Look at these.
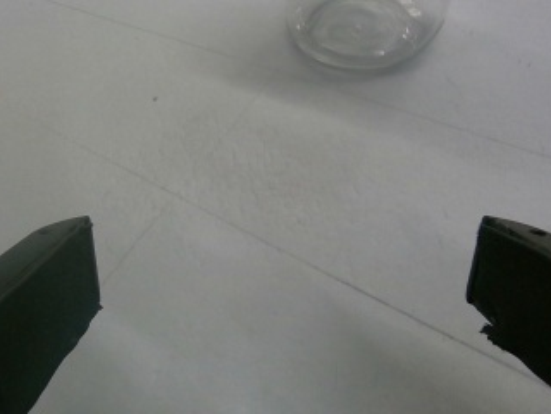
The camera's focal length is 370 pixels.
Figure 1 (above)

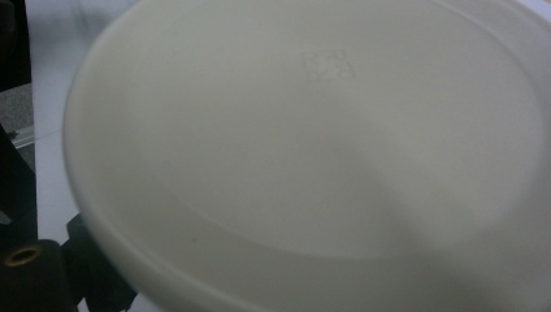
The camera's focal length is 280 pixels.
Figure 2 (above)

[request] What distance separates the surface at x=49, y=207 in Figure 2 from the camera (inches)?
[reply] 7.1
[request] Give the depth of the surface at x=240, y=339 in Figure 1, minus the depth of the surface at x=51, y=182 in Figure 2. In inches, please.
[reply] -2.3
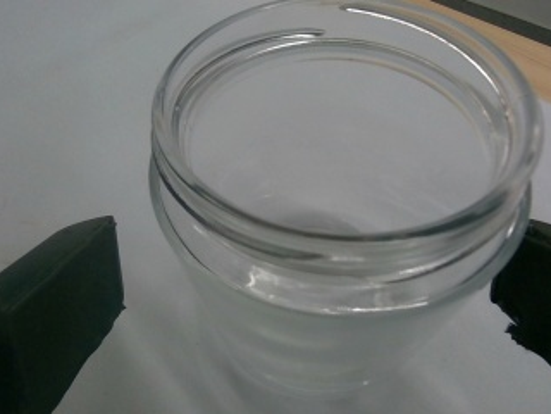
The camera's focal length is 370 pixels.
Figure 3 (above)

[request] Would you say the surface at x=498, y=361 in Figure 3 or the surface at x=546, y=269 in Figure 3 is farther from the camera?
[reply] surface at x=498, y=361 in Figure 3
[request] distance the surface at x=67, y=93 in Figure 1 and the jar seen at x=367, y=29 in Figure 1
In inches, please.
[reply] 7.1
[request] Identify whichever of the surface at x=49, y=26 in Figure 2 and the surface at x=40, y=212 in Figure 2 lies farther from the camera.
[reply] surface at x=49, y=26 in Figure 2
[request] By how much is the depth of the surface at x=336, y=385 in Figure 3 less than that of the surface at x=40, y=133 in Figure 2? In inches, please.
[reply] 3.5
